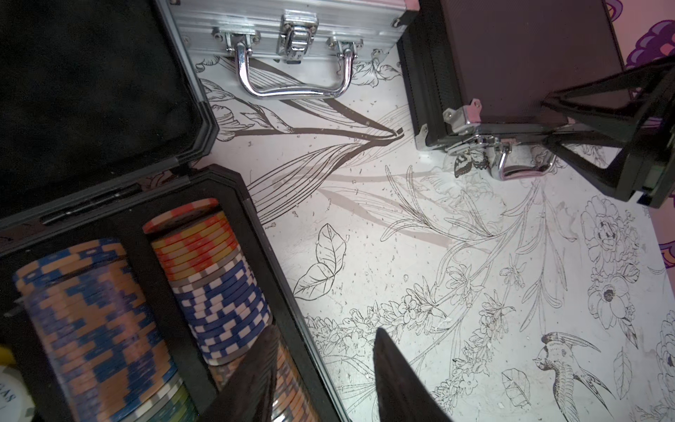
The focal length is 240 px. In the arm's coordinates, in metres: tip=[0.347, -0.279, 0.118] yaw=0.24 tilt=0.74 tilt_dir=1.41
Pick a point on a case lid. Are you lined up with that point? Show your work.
Case lid: pixel (106, 116)
Where the gripper would land if lowered vertically: (297, 312)
Gap right in the picture: about -0.106 m
Gap up in the picture: about 0.099 m
Picture right, in the arm's axes = (cos(yaw), sin(yaw)) = (cos(0.24), sin(0.24)) = (0.971, 0.238)
Picture up, in the arm's axes = (-sin(yaw), cos(yaw)) = (-0.238, 0.971)
Move = gap right * picture right + gap up * picture up = -0.106 * (0.971, 0.238) + 0.099 * (-0.238, 0.971) = (-0.126, 0.071) m
Goal = tip + move = (0.347, -0.279) + (-0.126, 0.071) = (0.221, -0.208) m
Distance to move = sqrt((-0.126)^2 + 0.071^2) = 0.145 m
Lined up (within 0.02 m)? 0.145 >= 0.02, so no
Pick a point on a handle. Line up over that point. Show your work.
Handle: pixel (296, 91)
Where the gripper would land if lowered vertically: (297, 312)
Gap right in the picture: about 0.004 m
Gap up in the picture: about 0.169 m
Picture right, in the arm's axes = (cos(yaw), sin(yaw)) = (cos(0.24), sin(0.24)) = (0.971, 0.238)
Picture up, in the arm's axes = (-sin(yaw), cos(yaw)) = (-0.238, 0.971)
Move = gap right * picture right + gap up * picture up = 0.004 * (0.971, 0.238) + 0.169 * (-0.238, 0.971) = (-0.036, 0.165) m
Goal = tip + move = (0.347, -0.279) + (-0.036, 0.165) = (0.311, -0.114) m
Distance to move = sqrt((-0.036)^2 + 0.165^2) = 0.169 m
Lined up already (within 0.02 m)? 0.169 >= 0.02, so no
